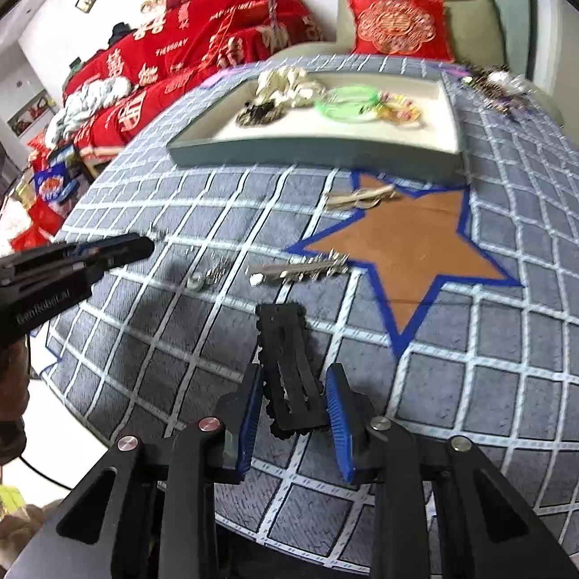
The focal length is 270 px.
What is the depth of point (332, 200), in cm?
19.9
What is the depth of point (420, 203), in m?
0.180
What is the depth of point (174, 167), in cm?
27.7
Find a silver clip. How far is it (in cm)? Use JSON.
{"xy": [333, 264], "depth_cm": 16.9}
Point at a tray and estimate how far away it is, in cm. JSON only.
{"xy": [425, 151], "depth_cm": 16.3}
